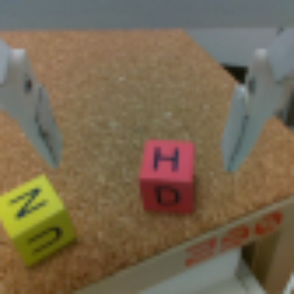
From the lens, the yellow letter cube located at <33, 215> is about 8.9 inches away.
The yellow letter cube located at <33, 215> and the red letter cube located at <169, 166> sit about 3.6 inches from each other.
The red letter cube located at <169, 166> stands 1.4 inches high.
